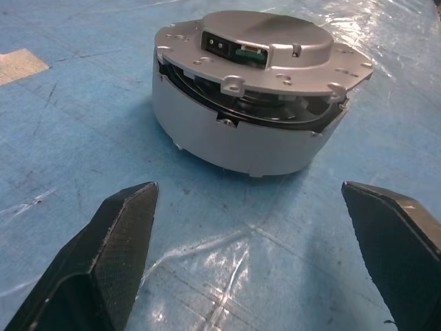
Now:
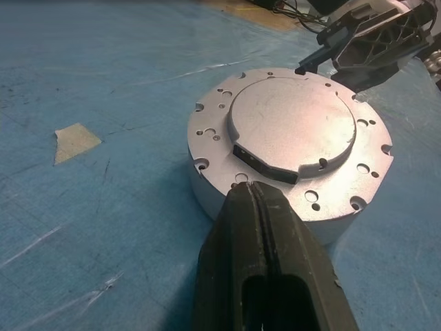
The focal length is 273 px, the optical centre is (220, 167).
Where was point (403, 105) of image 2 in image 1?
[397, 45]
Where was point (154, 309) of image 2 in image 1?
[83, 220]
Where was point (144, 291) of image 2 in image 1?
[74, 205]
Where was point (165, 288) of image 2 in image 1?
[97, 203]
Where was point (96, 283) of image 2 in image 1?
[25, 198]
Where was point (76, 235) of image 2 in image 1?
[10, 153]
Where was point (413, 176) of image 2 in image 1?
[388, 113]
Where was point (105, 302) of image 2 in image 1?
[33, 213]
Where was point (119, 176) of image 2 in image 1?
[64, 100]
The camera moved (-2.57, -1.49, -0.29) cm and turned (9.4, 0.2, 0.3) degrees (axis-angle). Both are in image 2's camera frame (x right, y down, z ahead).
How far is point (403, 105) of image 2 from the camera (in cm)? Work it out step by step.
Match in image 1: (397, 45)
Lens distortion: too large to triangulate
Depth ≈ 36.6 cm
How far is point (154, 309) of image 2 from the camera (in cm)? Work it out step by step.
Match in image 1: (83, 220)
Lens distortion: small
Without the rotation = (83, 220) rotated by (-9.4, -0.2, -0.3) degrees = (76, 269)
Parallax in x = 76 - 154 = -78 px
Pixels from centre = 76 - 220 = -144 px
Depth = (focal length × move right - pixels from centre × move ahead) / parallax = (273 × (-2.57) - (-144) × (-0.29)) / (-78) = (-701.61 - 41.76) / (-78) = -743.37 / (-78) = 9.5 cm
